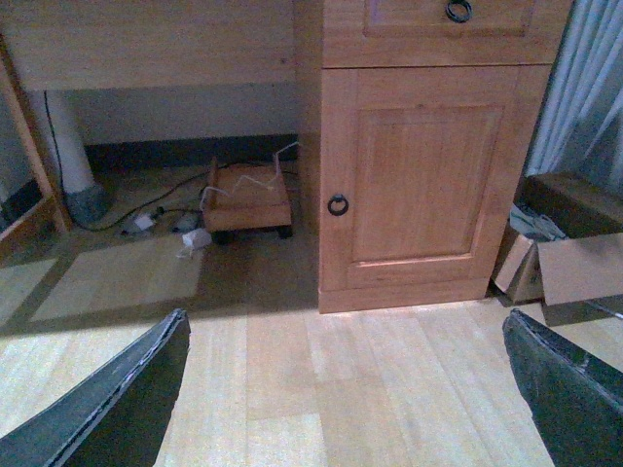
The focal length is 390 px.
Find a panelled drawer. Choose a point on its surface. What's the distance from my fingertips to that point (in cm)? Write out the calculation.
Where the fingertips would meet: at (342, 325), depth ≈ 10.0 cm
Panelled drawer: at (368, 33), depth ≈ 61.0 cm
Ahead = object depth - fingertip depth = 61.0 - 10.0 = 51.0 cm
Right of the fingertips ≈ 8.2 cm
Down from the fingertips ≈ -34.7 cm
Straight-line distance = √(ahead² + right² + down²) = √(51.0² + 8.2² + (-34.7)²) = 62.2 cm
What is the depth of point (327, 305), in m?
0.84
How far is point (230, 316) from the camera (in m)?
0.91
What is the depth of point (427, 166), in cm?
73.9
